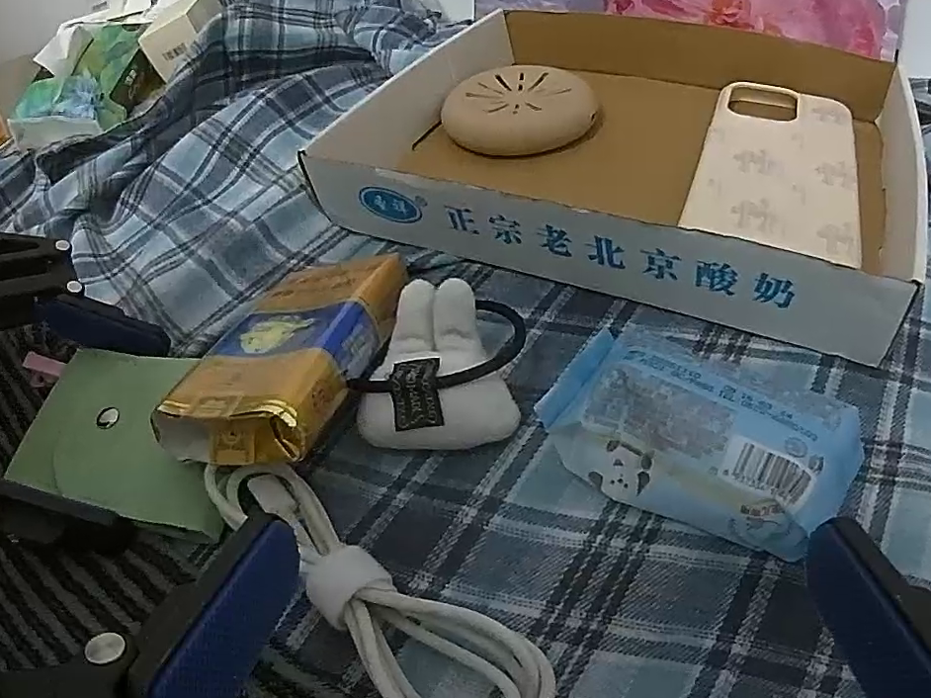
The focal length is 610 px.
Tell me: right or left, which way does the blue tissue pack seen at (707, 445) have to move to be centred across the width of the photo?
left
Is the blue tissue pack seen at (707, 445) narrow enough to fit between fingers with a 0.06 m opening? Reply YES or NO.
YES
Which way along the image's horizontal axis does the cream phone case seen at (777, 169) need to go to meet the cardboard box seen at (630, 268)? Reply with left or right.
left
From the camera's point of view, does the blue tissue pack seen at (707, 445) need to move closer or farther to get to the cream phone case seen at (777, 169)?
farther
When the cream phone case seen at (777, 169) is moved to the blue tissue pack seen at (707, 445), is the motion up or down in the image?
down
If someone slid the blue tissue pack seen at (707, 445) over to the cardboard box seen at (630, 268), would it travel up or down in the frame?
up
